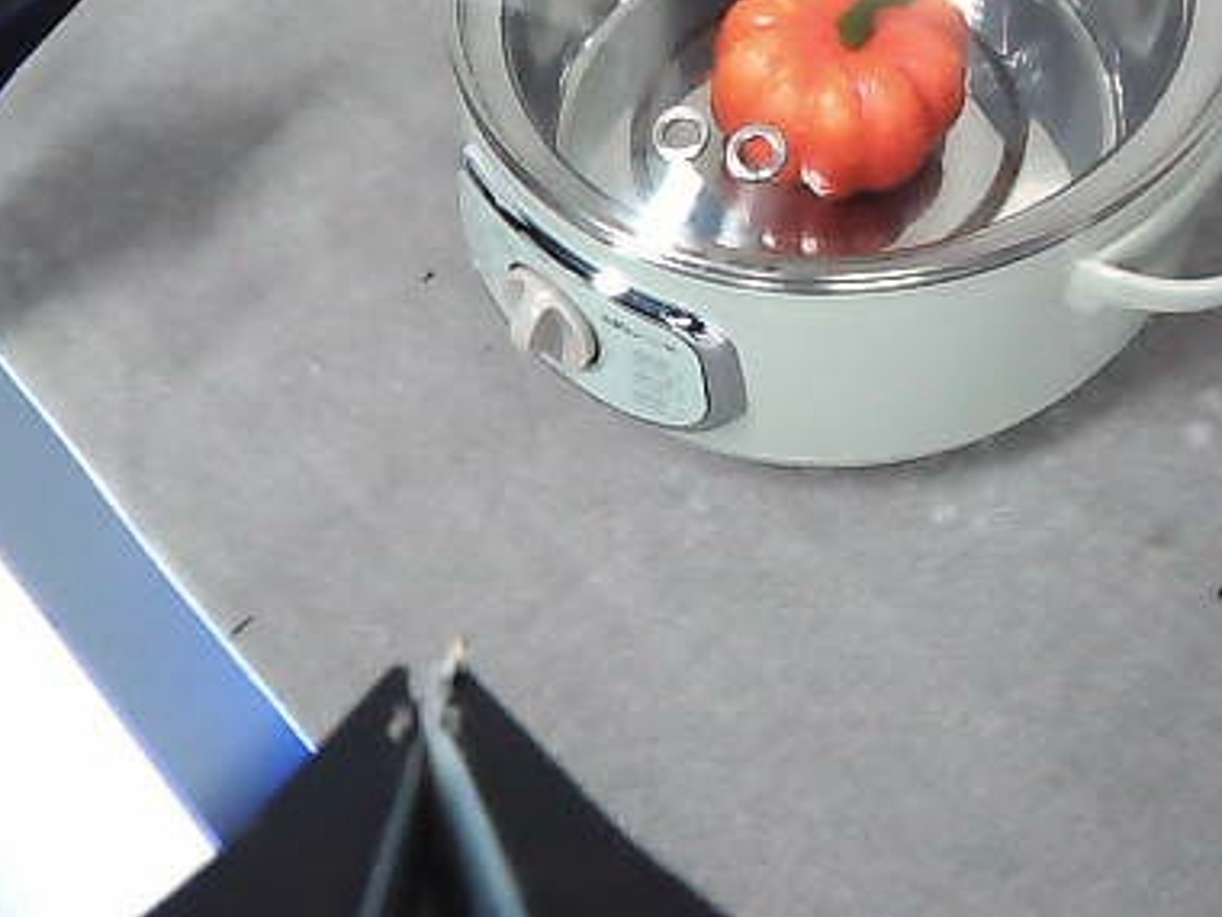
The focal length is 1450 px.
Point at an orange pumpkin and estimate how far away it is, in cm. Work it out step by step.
Position in the image: (840, 56)
Opposite edges: (710, 89), (964, 69)
Apparent size = √((964 − 710)² + (89 − 69)²) = 255 px
True size ≈ 7.8 cm
Distance from the camera = focal length × true size / apparent size = 1450 × 7.8 / 255 = 44.4 cm
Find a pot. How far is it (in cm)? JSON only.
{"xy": [776, 323], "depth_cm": 41.0}
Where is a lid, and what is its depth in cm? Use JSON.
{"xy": [1120, 40], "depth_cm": 47.9}
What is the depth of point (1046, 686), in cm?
46.4
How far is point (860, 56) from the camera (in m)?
0.46
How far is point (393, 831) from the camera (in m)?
0.10
